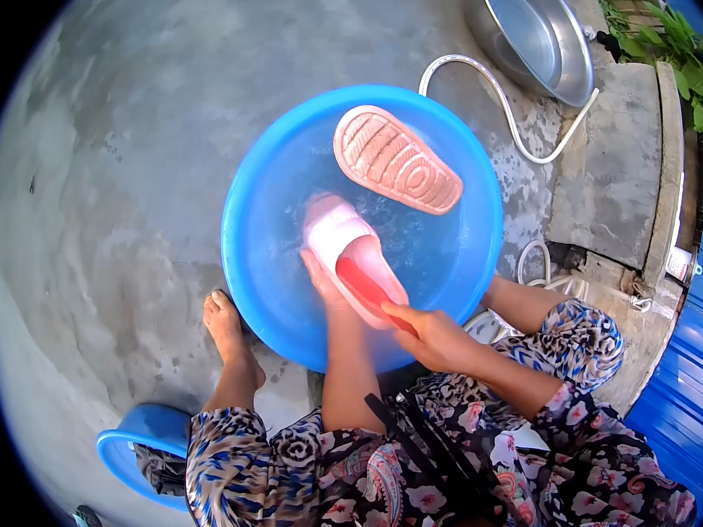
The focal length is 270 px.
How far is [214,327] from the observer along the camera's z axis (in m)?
0.495

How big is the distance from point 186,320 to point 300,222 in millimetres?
372

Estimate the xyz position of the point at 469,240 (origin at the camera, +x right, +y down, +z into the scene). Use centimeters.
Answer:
(22.6, -4.5, 48.2)

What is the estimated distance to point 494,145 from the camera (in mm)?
593

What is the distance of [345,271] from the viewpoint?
0.414m

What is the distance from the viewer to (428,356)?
0.979ft

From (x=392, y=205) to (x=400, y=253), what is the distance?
3.42 inches

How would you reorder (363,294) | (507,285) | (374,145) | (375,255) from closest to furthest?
(374,145) < (363,294) < (375,255) < (507,285)

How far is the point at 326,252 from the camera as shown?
1.319 feet

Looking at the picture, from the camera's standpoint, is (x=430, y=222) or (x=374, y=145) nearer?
(x=374, y=145)

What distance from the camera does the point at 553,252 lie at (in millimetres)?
735

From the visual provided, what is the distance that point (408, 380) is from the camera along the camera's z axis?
0.518 meters

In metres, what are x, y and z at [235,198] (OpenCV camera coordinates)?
(-0.142, -0.079, 0.299)

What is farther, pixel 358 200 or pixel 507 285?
pixel 507 285

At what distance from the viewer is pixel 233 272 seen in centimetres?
32.8

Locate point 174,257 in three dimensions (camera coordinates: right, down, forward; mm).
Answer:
(-373, -14, 473)

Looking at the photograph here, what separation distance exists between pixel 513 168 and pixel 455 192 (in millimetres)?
367

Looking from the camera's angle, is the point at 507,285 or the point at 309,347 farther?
the point at 507,285

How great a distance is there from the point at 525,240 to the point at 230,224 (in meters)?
0.815

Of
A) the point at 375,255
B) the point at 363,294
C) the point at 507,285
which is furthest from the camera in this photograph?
the point at 507,285

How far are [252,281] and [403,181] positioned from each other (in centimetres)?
26.6

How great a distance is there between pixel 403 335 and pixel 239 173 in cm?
28.9

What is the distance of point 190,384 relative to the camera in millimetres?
555
